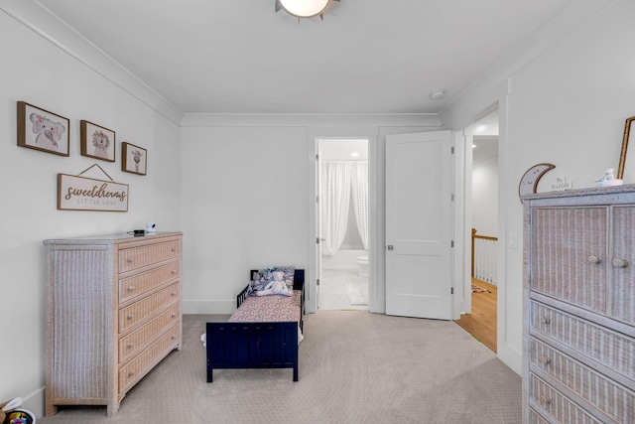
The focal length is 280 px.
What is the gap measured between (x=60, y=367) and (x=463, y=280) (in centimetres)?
399

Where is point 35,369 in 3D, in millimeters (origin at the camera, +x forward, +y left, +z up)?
(1821, 1842, -1029)

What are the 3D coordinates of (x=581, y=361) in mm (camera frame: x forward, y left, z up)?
(1150, -1090, -618)

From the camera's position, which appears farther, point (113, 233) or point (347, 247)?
point (347, 247)

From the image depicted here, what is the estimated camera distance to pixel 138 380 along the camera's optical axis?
7.00 feet

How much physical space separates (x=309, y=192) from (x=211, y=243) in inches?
58.5

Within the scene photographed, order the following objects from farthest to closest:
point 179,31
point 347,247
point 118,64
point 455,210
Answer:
1. point 347,247
2. point 455,210
3. point 118,64
4. point 179,31

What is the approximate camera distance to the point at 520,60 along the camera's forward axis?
2246 mm

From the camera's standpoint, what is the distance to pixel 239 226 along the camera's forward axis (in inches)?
149

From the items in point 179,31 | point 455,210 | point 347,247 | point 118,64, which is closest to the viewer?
point 179,31

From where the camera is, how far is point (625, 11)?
152 centimetres

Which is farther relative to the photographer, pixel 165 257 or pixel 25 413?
pixel 165 257

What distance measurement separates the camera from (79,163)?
216 centimetres

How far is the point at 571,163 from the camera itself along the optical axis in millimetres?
1851

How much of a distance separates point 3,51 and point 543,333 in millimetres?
3295

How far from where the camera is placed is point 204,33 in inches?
79.5

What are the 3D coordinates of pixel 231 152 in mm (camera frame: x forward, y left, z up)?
(3756, 1155, 801)

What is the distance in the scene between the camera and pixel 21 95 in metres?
1.74

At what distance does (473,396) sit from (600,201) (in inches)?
67.0

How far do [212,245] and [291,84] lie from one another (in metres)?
2.29

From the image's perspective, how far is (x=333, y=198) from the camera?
6.39m

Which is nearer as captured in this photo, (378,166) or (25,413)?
(25,413)

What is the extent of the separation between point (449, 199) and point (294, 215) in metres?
1.97
